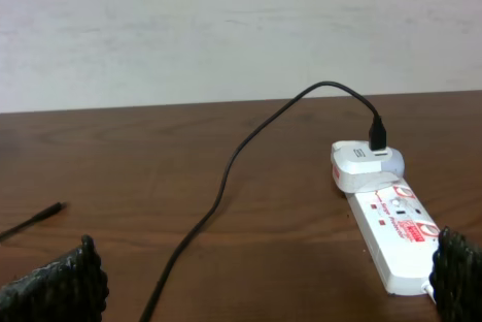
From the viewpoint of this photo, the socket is 29.9 cm away.
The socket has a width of 6.4 cm.
